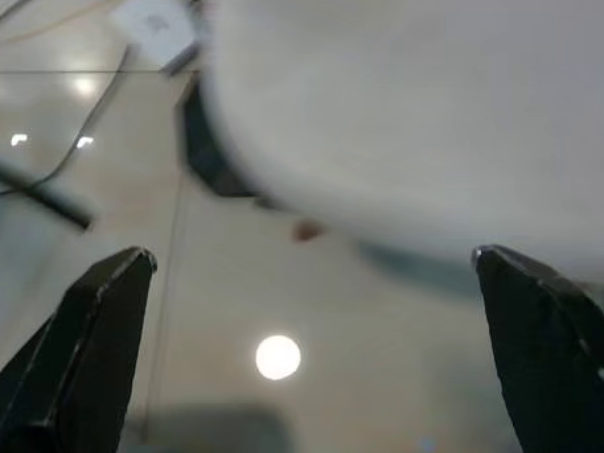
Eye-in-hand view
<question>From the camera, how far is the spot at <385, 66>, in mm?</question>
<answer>394 mm</answer>
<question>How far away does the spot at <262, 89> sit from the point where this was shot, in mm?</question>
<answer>405 mm</answer>
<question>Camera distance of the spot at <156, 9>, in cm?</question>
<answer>89.9 cm</answer>
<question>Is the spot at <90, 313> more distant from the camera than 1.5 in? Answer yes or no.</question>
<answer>yes</answer>
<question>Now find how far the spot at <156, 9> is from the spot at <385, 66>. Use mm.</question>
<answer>642 mm</answer>
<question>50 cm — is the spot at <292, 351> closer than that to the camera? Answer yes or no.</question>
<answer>no</answer>
